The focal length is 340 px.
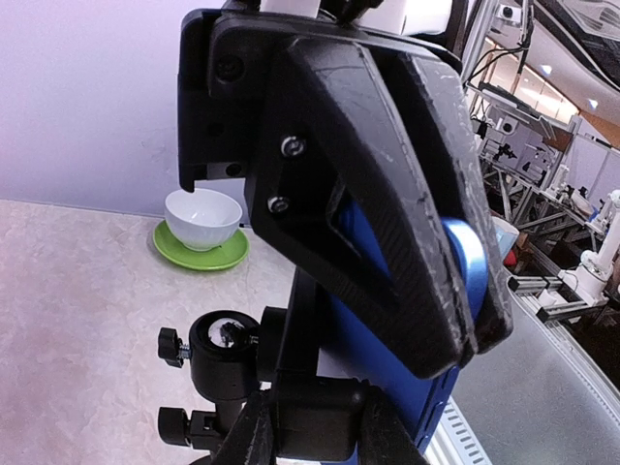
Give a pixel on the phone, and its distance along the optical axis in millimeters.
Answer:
[364,347], 96 millimeters

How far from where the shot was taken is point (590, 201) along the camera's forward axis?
2.542 metres

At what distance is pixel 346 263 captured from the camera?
3.33 inches

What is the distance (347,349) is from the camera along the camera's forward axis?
0.340ft

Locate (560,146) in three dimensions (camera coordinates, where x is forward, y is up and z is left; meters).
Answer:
(2.730, 0.866, -2.507)

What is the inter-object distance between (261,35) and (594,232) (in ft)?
11.212

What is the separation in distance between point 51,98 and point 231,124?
59.6 centimetres

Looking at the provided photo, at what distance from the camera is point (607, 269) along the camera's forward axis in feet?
2.385

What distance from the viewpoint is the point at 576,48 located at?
285.4cm

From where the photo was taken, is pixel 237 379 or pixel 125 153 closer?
pixel 237 379

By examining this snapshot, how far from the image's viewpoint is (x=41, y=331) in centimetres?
28.0

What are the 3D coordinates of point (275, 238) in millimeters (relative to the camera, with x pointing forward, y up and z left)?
(98, -2, 10)

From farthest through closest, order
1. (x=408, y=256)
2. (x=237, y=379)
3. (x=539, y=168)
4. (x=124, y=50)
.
1. (x=539, y=168)
2. (x=124, y=50)
3. (x=237, y=379)
4. (x=408, y=256)

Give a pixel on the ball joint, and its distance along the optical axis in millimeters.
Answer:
(224,350), 136 millimeters

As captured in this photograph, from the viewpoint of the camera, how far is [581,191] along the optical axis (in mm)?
2596

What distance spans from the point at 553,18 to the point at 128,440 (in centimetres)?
453.1

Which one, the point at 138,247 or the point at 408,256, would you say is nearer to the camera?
the point at 408,256

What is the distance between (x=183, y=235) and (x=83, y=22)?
0.408 metres

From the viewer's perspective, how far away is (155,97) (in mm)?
516
